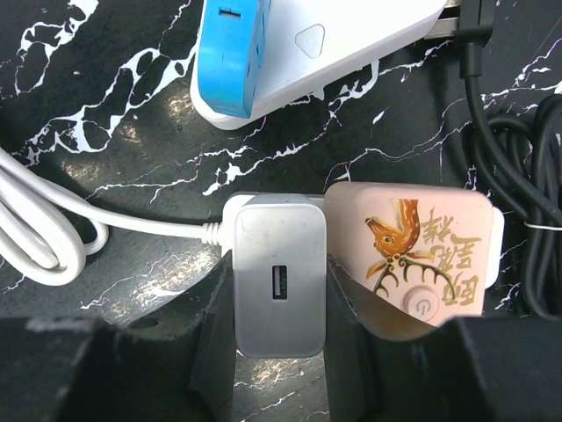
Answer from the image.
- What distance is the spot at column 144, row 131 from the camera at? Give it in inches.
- 7.8 inches
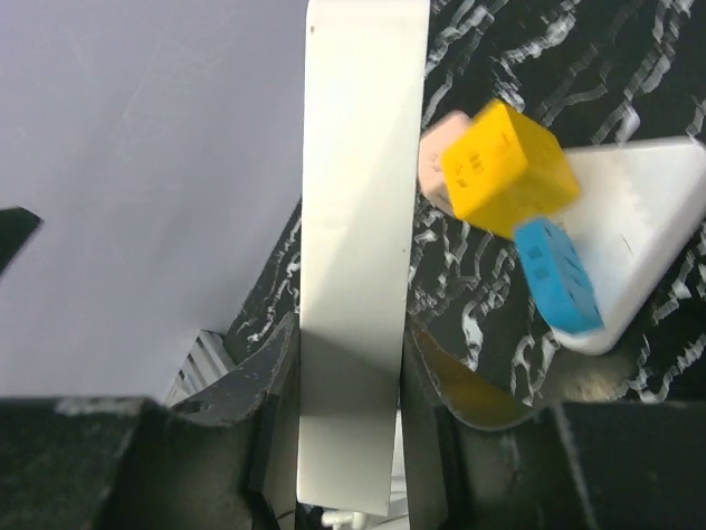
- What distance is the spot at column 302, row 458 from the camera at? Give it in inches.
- 5.3 inches
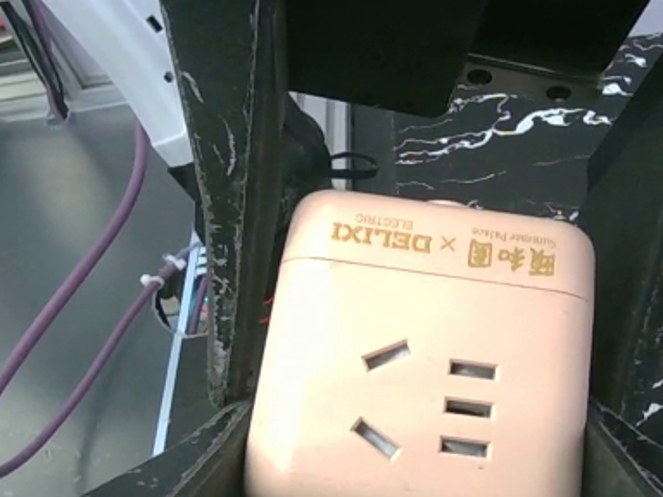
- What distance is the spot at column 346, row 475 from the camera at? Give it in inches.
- 4.1 inches
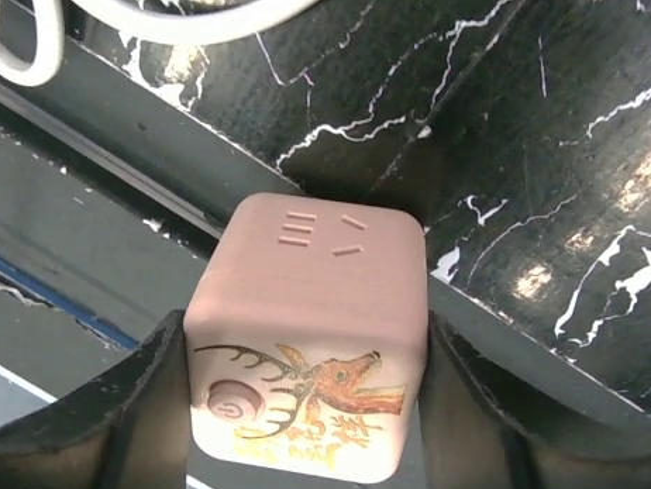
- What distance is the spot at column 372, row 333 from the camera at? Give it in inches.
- 4.8 inches
